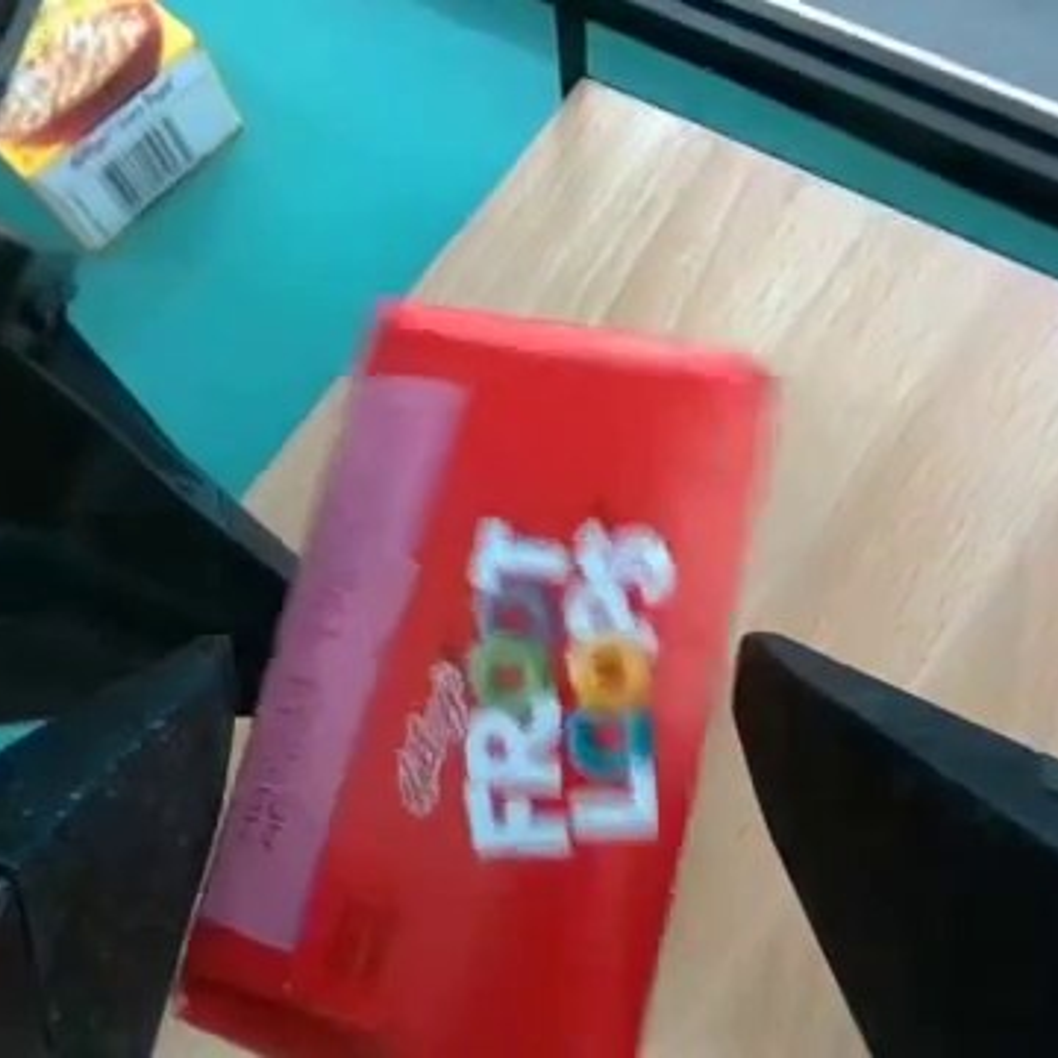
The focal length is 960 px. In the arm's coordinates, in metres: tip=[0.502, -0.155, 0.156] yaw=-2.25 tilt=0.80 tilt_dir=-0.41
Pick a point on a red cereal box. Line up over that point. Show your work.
Red cereal box: at (439, 897)
Going straight down, the gripper lands at: (511, 690)
Gap right in the image ~ -0.004 m
Gap up in the image ~ -0.022 m
Image right, in the arm's axes = (cos(yaw), sin(yaw)) = (cos(-2.25), sin(-2.25)) = (-0.628, -0.778)
Image up, in the arm's axes = (-sin(yaw), cos(yaw)) = (0.778, -0.628)
Move = gap right * image right + gap up * image up = -0.004 * (-0.628, -0.778) + (-0.022) * (0.778, -0.628) = (-0.015, 0.017) m
New position = tip + move = (0.502, -0.155) + (-0.015, 0.017) = (0.487, -0.138) m
Length of the move = sqrt((-0.015)**2 + 0.017**2) = 0.023 m
Lined up before the move (within 0.02 m)? 0.023 >= 0.02, so no
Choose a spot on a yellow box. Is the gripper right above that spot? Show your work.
Yellow box: at (113, 119)
Going straight down, the gripper lands at: (511, 690)
Gap right in the image ~ -0.132 m
Gap up in the image ~ 0.205 m
Image right, in the arm's axes = (cos(yaw), sin(yaw)) = (cos(-2.25), sin(-2.25)) = (-0.628, -0.778)
Image up, in the arm's axes = (-sin(yaw), cos(yaw)) = (0.778, -0.628)
Move = gap right * image right + gap up * image up = -0.132 * (-0.628, -0.778) + 0.205 * (0.778, -0.628) = (0.242, -0.026) m
New position = tip + move = (0.502, -0.155) + (0.242, -0.026) = (0.744, -0.181) m
Length of the move = sqrt(0.242**2 + (-0.026)**2) = 0.243 m
Lined up (within 0.02 m)? 0.243 >= 0.02, so no
